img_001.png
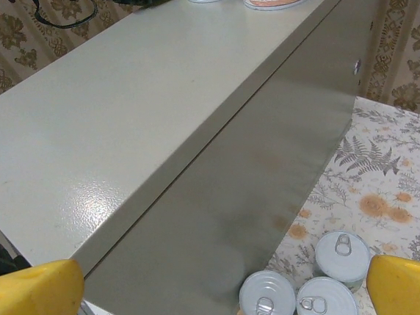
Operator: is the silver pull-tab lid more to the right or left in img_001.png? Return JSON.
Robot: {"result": "right"}
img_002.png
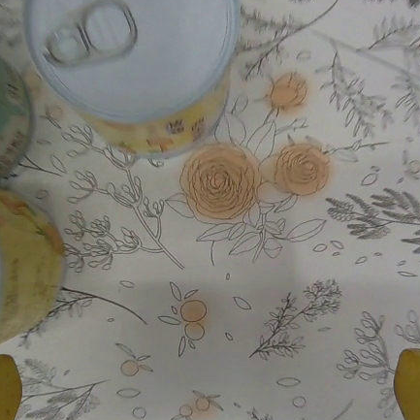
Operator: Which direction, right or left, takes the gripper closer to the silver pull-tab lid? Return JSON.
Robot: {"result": "left"}
